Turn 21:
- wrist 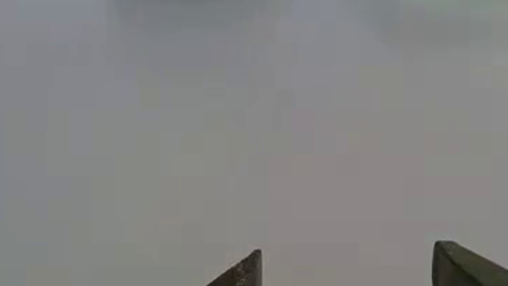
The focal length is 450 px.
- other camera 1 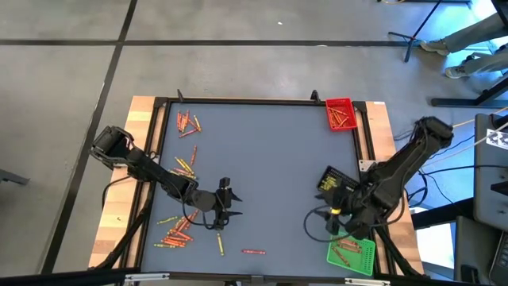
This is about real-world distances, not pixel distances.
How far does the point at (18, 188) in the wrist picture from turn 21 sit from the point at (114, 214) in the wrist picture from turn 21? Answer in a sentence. I'd say 2.2 in.
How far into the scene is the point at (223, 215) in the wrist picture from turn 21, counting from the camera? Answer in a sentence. It's roughly 8.3 in from the lens.
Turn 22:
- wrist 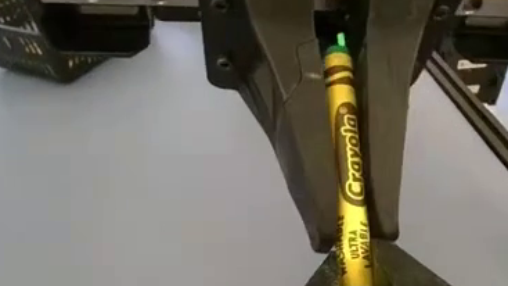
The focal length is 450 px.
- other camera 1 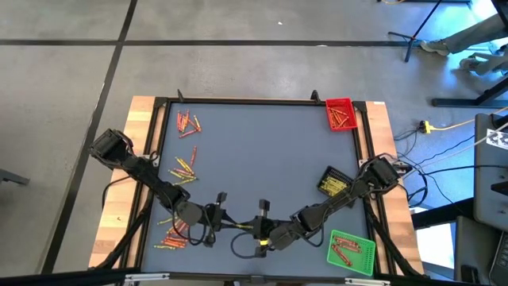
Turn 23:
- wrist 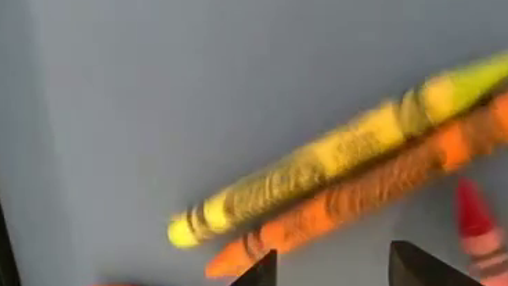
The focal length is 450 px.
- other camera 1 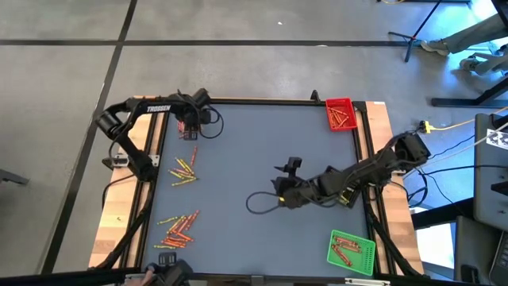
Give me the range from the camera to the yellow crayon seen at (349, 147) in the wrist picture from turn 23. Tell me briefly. 4.0 in from the camera.
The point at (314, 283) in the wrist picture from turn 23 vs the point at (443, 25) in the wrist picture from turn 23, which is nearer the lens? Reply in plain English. Looks like the point at (443, 25) in the wrist picture from turn 23.
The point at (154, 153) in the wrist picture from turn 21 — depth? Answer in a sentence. I'd say 9.6 in.
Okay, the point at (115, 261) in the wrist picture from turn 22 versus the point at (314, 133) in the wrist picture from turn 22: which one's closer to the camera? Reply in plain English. Should be the point at (314, 133) in the wrist picture from turn 22.
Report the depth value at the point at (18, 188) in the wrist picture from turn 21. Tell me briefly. Somewhere near 9.3 in.
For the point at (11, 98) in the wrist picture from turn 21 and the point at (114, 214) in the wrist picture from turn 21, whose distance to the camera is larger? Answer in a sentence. The point at (11, 98) in the wrist picture from turn 21 is more distant.
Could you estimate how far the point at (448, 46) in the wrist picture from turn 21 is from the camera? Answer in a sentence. The camera is 11.3 in from the point at (448, 46) in the wrist picture from turn 21.
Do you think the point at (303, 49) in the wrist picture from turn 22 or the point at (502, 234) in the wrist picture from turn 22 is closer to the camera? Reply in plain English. The point at (303, 49) in the wrist picture from turn 22, I think.
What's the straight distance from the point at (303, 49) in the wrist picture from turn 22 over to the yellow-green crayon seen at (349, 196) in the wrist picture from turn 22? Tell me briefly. Roughly 1.6 in.
